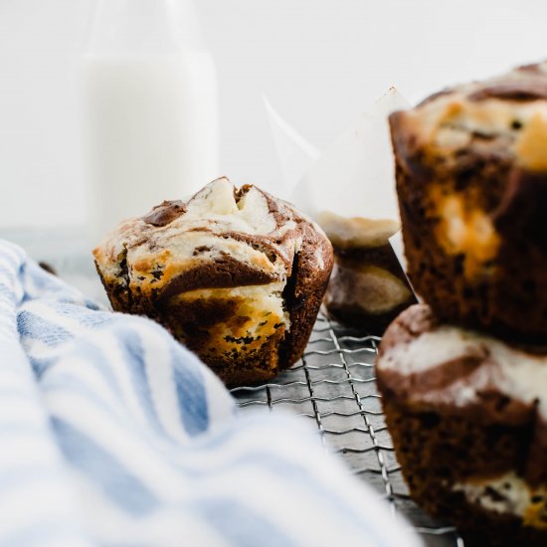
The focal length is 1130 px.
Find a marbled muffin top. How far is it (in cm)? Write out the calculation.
Pixel: (211, 240)
Opposite edges: (95, 256), (320, 230)
Apparent size = sqrt((320 - 95)^2 + (256 - 230)^2) = 226 px
Real size ≈ 7.1 cm
Distance from the camera = focal length * real size / apparent size = 1130 * 7.1 / 226 = 35.5 cm
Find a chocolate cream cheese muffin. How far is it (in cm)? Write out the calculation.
Pixel: (223, 277)
Opposite edges: (103, 240), (318, 305)
Apparent size = sqrt((318 - 103)^2 + (305 - 240)^2) = 225 px
Real size ≈ 7.1 cm
Distance from the camera = focal length * real size / apparent size = 1130 * 7.1 / 225 = 35.7 cm
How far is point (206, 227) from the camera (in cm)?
35.3
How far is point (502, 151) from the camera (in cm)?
25.5
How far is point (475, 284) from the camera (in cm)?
26.6
